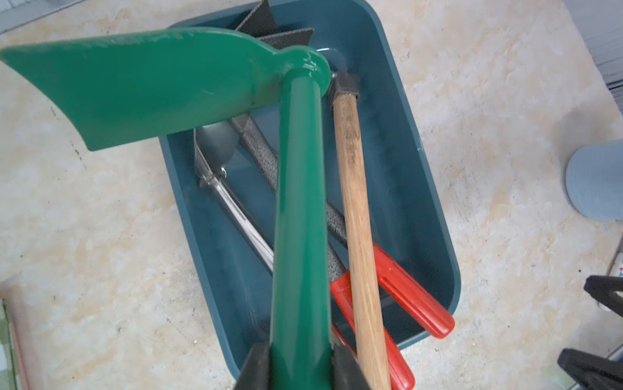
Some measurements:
1. Can you estimate how far the surface at [73, 275] is from the surface at [264, 157]?
24.5 cm
2. How far away from the viewer does the surface at [365, 122] sit?
35.2 cm
3. How far from the surface at [365, 122] is the surface at [449, 291]?
20.3 cm
